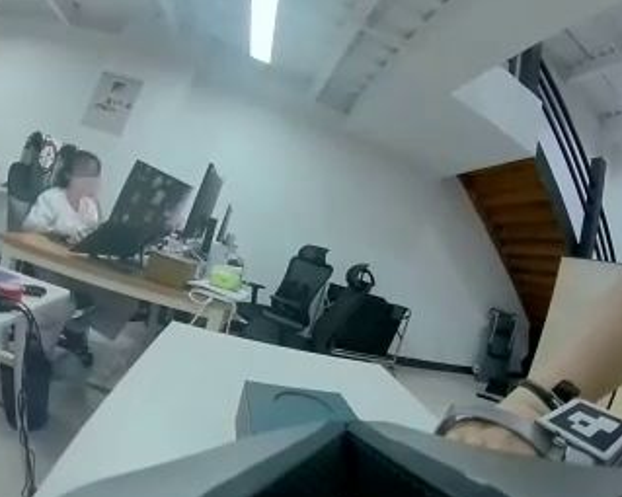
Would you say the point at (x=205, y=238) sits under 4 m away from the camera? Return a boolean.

true

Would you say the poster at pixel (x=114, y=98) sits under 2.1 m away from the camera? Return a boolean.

false

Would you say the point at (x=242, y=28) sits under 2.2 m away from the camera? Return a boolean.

false

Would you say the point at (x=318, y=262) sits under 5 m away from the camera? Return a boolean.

true

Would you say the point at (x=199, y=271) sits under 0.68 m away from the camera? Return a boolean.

false

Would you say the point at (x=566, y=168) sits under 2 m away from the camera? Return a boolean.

false

